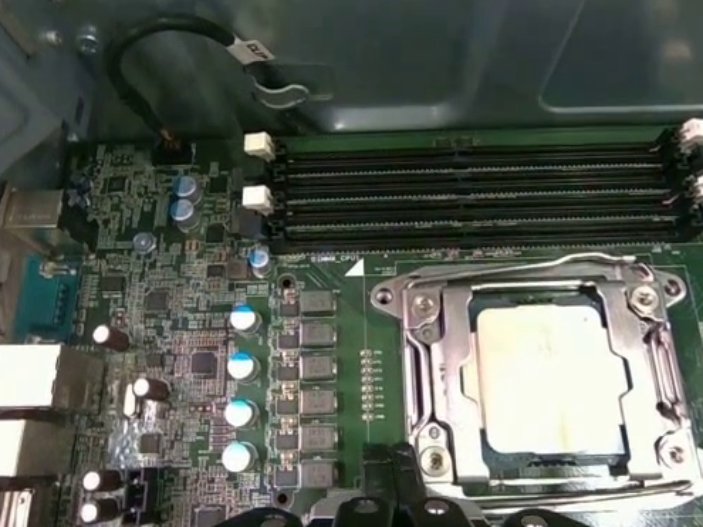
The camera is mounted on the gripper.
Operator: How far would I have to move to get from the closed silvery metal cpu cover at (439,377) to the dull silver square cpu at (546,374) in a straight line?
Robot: 0.032 m.
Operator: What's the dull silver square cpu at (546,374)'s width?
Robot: 0.045 m.
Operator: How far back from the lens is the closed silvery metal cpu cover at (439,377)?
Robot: 0.169 m.
